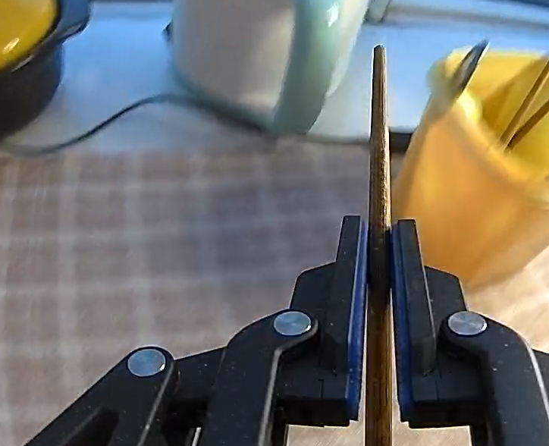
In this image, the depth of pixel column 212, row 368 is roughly 3.3 in.
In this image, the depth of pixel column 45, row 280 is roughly 10.8 in.
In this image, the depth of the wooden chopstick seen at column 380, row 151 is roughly 5.4 in.
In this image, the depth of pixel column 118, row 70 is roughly 15.5 in.
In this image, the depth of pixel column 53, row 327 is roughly 10.2 in.
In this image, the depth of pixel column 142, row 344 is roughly 10.5 in.
